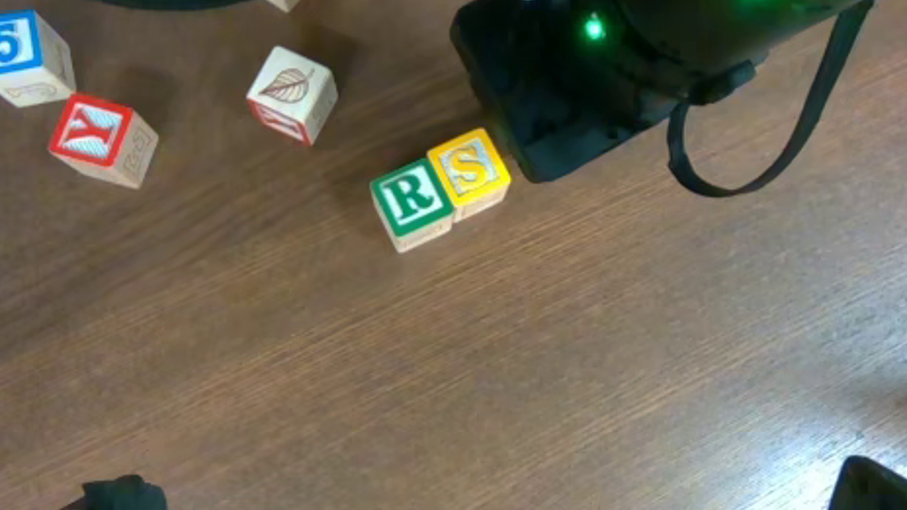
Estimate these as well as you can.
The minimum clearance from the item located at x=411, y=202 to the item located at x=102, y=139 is 110 millimeters.
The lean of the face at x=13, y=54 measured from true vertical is 88°.
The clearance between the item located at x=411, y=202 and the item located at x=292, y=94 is 44 millimeters.
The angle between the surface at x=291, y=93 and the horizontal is 1°.
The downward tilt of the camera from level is 77°.
